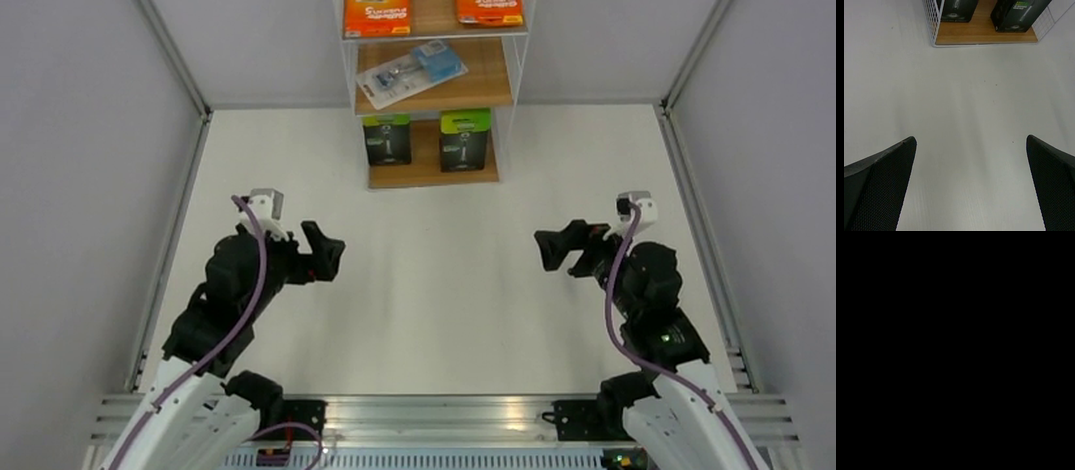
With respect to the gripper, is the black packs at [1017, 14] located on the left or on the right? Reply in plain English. The black packs at [1017, 14] is positioned to the gripper's right.
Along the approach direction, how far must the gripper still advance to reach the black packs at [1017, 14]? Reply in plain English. Measured along the approach axis, the fingertips are short of the black packs at [1017, 14] by 358 mm.
